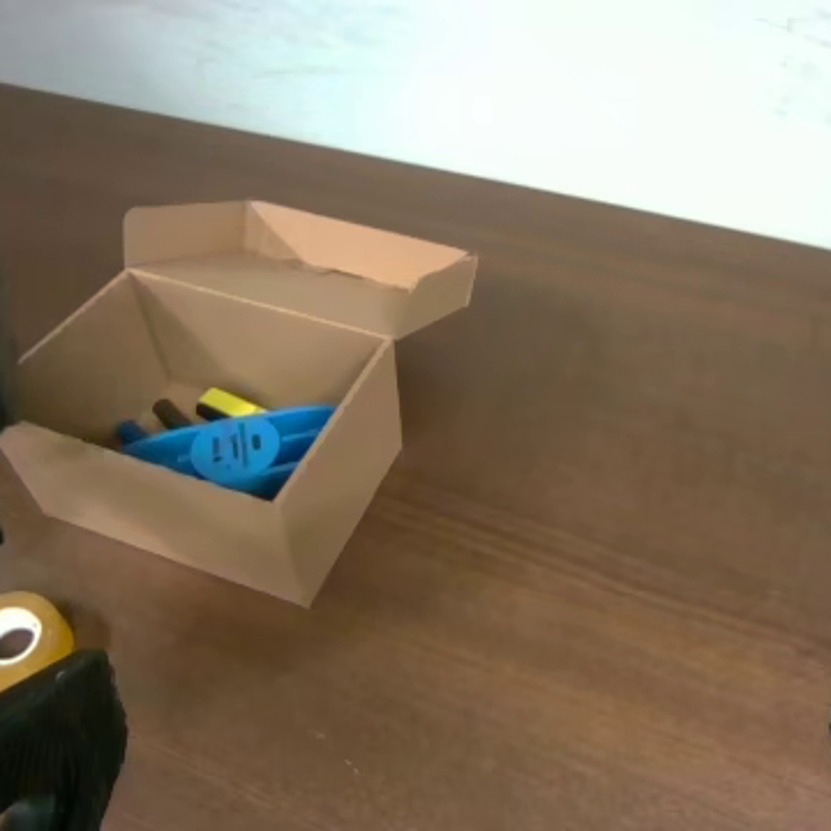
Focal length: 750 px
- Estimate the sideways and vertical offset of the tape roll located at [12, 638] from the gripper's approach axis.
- 10.5 in to the left / 8.6 in down
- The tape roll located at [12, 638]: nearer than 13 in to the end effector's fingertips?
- no
